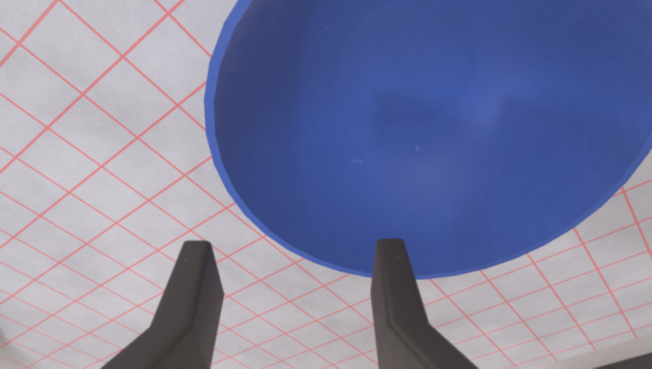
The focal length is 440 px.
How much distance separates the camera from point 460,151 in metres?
0.199

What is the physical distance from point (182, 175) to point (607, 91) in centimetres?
18.8

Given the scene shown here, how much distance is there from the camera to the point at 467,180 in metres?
0.197

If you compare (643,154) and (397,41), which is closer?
(643,154)

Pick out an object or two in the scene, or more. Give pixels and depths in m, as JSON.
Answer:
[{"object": "bowl", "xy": [427, 123], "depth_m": 0.198}]

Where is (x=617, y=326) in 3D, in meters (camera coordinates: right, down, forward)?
(0.210, 0.102, 0.314)

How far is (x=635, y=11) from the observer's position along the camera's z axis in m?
0.125

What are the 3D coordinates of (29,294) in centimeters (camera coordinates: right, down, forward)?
(-20.0, 7.4, 29.5)

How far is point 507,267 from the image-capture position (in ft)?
0.892

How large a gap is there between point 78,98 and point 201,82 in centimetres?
5.7

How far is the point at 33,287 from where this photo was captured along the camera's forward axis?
0.290m

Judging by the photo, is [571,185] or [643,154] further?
[571,185]

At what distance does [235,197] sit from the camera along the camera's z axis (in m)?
0.157

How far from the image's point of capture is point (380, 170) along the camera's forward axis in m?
0.205

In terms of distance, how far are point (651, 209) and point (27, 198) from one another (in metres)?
0.339

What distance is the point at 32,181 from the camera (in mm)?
229

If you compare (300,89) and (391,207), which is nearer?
(300,89)

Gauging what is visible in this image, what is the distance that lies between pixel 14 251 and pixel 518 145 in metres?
0.288
